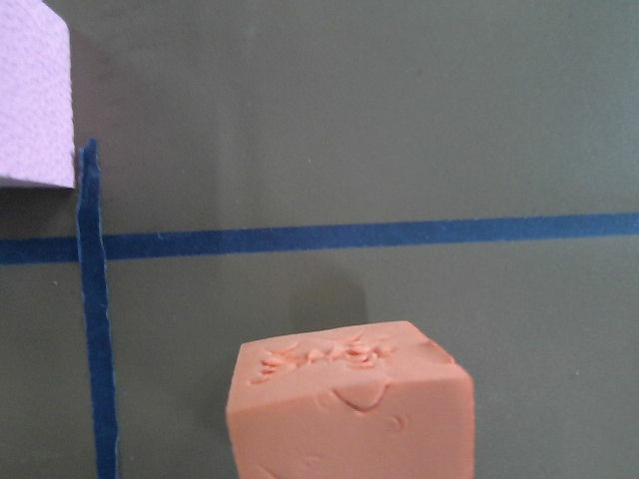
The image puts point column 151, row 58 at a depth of 7.0 inches.
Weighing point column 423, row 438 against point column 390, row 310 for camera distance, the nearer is point column 423, row 438.
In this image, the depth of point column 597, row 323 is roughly 8.2 inches.
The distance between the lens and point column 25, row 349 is 7.0 inches.
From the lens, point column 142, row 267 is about 7.2 inches away.
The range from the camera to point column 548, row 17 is 7.7 inches.
